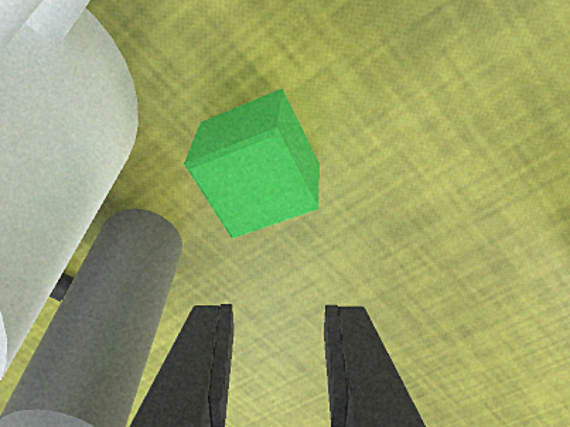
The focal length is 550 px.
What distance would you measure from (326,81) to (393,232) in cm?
5.3

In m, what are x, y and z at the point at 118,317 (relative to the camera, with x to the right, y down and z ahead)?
(-0.040, 0.025, 0.134)

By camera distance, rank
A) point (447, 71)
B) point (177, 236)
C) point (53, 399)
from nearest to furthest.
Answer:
point (53, 399) → point (447, 71) → point (177, 236)

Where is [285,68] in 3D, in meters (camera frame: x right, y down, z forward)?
(0.000, -0.037, 0.139)

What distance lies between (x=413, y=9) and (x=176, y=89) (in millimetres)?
62

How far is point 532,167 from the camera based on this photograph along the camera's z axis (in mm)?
151

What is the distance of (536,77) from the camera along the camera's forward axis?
0.136 m

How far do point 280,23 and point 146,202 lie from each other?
0.222 feet

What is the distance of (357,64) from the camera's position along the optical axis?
5.39 inches

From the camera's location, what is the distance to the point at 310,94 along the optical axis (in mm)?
142

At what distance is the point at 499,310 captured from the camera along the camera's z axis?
0.602 feet

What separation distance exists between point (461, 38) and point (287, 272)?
8.7 centimetres

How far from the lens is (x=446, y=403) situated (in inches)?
8.41

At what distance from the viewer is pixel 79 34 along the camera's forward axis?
0.124m

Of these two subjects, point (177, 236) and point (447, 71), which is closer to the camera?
point (447, 71)

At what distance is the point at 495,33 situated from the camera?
0.131 meters
